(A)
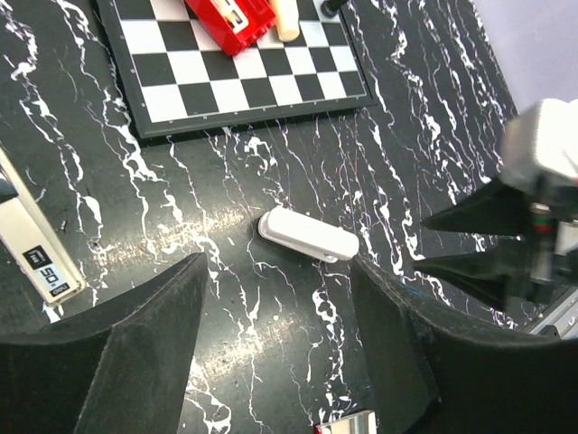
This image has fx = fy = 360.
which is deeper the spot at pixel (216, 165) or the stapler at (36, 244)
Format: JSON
{"estimate": "spot at pixel (216, 165)"}

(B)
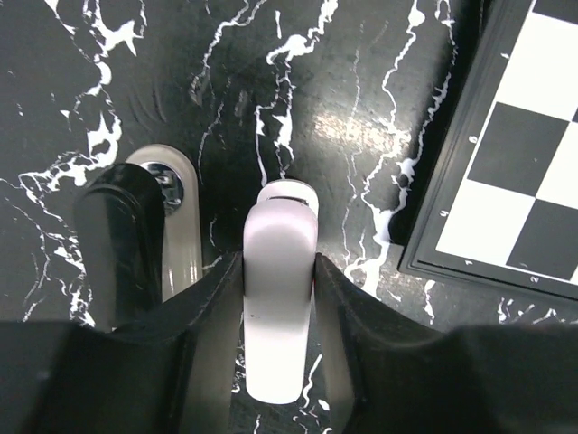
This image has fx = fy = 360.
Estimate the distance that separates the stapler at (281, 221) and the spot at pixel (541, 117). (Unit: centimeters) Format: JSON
{"estimate_cm": 12.6}

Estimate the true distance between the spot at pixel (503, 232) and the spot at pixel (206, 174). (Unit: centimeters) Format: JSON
{"estimate_cm": 15.0}

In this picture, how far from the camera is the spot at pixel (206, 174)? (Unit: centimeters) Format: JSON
{"estimate_cm": 18.3}

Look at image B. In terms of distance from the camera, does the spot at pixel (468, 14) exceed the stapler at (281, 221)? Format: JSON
{"estimate": true}

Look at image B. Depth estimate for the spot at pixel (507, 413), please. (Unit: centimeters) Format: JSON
{"estimate_cm": 2.9}

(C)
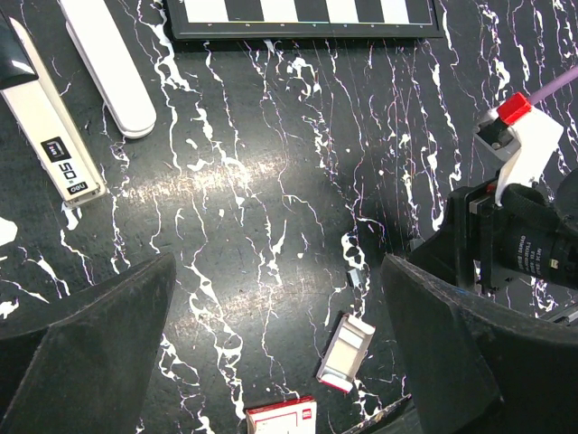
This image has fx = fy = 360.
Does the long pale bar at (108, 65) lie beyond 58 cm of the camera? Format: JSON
{"estimate": false}

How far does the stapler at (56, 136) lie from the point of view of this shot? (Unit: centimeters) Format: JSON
{"estimate_cm": 24.3}

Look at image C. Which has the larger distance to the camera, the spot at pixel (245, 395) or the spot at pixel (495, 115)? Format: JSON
{"estimate": "spot at pixel (245, 395)"}

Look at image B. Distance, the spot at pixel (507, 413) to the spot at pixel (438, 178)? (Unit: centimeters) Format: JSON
{"estimate_cm": 14.8}

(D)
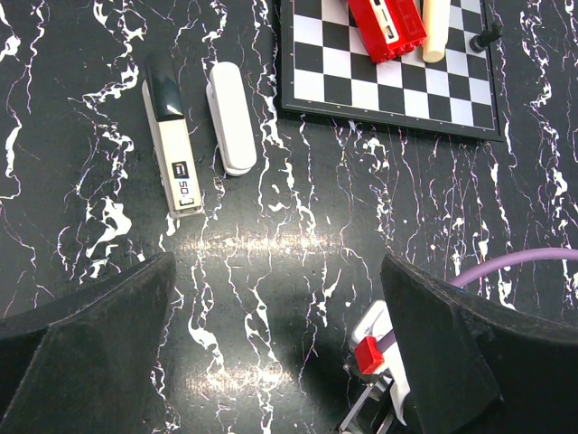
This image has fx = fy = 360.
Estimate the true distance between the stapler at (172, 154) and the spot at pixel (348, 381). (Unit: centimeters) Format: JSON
{"estimate_cm": 29.3}

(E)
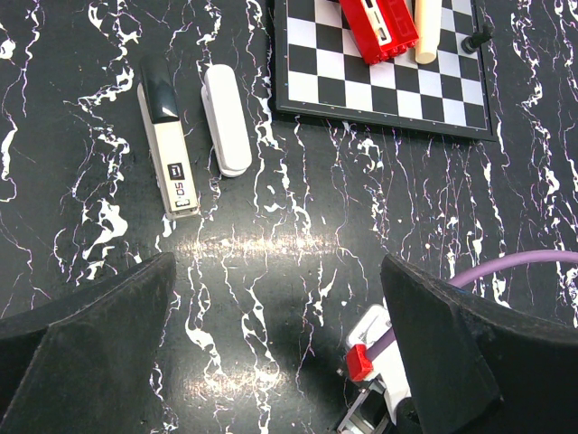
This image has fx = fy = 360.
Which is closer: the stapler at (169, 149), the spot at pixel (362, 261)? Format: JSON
{"estimate": "stapler at (169, 149)"}

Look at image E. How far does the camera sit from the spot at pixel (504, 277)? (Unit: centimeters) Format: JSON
{"estimate_cm": 47.0}

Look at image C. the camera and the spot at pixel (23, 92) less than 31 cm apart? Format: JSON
{"estimate": true}

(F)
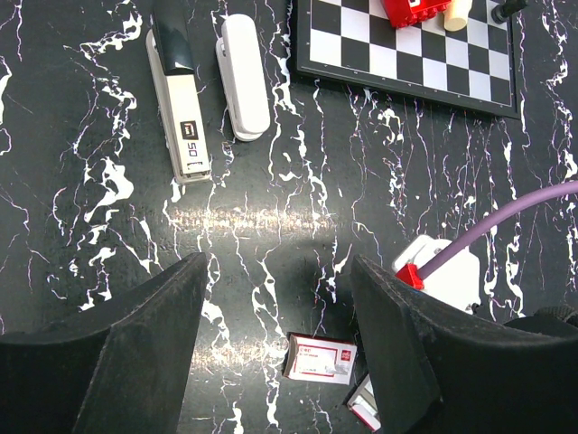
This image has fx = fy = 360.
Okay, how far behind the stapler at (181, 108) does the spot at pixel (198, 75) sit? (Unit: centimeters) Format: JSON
{"estimate_cm": 5.3}

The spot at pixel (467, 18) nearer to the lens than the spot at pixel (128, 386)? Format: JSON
{"estimate": false}

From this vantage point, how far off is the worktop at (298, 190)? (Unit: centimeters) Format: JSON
{"estimate_cm": 36.8}

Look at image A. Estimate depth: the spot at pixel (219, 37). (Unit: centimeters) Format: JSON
{"estimate_cm": 37.7}

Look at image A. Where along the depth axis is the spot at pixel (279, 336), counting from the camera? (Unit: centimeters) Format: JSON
{"estimate_cm": 37.9}

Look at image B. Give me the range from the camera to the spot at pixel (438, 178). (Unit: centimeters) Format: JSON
{"estimate_cm": 16.3}

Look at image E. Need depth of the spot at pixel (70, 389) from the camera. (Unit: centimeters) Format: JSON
{"estimate_cm": 7.6}

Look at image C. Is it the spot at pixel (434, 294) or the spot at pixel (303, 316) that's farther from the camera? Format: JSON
{"estimate": "spot at pixel (303, 316)"}

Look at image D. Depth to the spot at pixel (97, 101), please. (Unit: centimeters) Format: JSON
{"estimate_cm": 35.0}

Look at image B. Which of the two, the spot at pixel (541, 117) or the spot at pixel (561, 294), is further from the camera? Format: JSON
{"estimate": "spot at pixel (561, 294)"}

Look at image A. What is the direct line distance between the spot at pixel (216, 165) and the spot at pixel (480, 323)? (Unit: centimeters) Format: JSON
{"estimate_cm": 33.5}

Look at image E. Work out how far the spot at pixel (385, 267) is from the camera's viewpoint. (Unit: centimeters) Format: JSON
{"estimate_cm": 14.7}

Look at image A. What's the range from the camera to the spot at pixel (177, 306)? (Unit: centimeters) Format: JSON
{"estimate_cm": 10.6}

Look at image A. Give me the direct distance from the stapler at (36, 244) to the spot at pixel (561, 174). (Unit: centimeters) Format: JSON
{"estimate_cm": 32.7}

